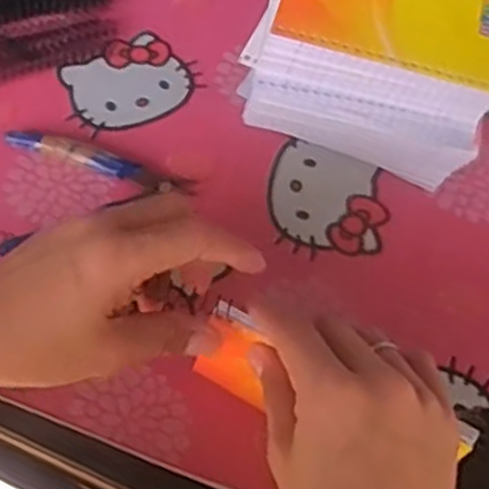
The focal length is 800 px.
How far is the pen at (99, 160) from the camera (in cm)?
49.9
